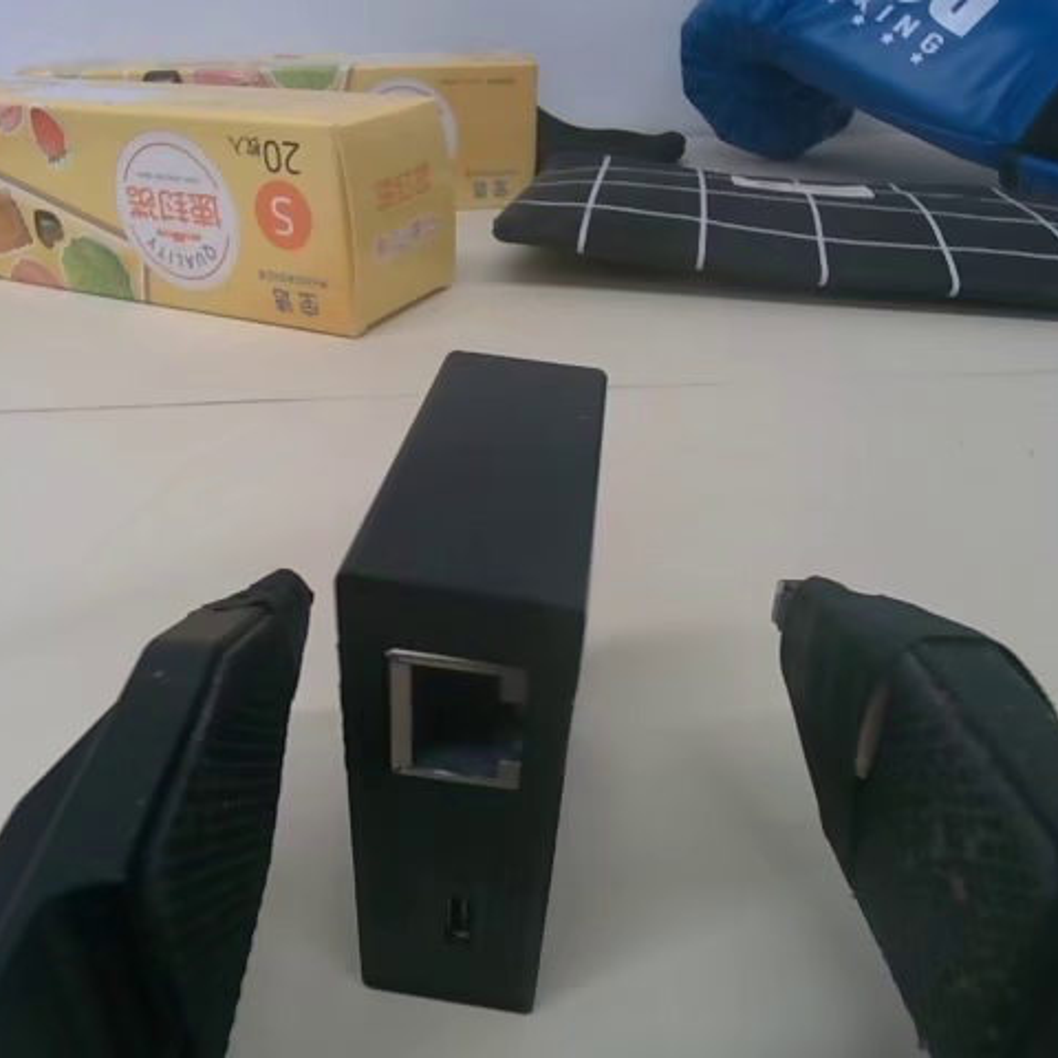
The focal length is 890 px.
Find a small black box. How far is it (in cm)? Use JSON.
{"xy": [461, 583], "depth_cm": 7.5}
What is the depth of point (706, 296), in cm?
31.7
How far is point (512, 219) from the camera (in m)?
0.308
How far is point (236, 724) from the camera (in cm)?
7.7
